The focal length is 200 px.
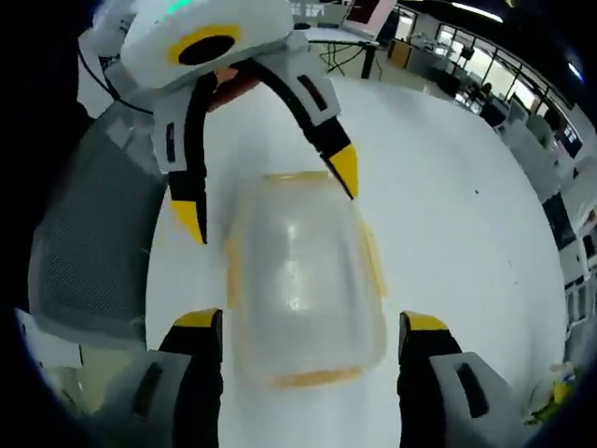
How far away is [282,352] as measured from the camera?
0.175 metres

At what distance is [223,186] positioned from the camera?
10.53 inches

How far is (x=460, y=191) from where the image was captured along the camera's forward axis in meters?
0.294

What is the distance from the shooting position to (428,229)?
0.823 ft

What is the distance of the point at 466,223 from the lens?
26.1cm

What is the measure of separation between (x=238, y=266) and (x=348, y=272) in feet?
0.414

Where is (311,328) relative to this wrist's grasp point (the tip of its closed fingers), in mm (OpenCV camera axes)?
(-5, 50, 61)

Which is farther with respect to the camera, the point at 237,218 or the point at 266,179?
the point at 266,179

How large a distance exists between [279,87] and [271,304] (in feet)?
0.645

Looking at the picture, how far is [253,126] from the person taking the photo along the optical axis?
1.114ft

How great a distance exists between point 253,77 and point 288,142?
21.6 cm

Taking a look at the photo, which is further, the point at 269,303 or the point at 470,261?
the point at 470,261

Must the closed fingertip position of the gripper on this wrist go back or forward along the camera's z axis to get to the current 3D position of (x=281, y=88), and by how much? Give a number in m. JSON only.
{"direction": "back", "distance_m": 0.027}

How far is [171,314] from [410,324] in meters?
0.243

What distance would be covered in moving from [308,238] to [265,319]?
0.106 m

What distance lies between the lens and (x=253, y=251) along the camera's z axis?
225 millimetres

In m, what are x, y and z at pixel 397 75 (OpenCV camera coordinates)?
(1.826, -2.995, 2.717)

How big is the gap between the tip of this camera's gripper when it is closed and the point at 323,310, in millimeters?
78

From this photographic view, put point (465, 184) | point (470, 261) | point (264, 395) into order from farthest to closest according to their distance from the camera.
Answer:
point (465, 184) > point (470, 261) > point (264, 395)

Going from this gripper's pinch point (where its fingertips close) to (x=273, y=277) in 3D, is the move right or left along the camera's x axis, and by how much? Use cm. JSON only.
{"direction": "left", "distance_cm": 4.6}

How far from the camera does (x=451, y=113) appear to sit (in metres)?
0.497

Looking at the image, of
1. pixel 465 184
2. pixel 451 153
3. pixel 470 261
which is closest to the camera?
pixel 470 261

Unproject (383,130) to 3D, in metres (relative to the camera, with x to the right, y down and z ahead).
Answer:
(0.165, -0.204, 0.357)

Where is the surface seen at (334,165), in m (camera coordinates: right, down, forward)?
(0.020, -0.041, 0.127)

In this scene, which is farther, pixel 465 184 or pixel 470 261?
pixel 465 184

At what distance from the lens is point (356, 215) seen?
0.834 feet

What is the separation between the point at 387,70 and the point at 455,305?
14.328 feet
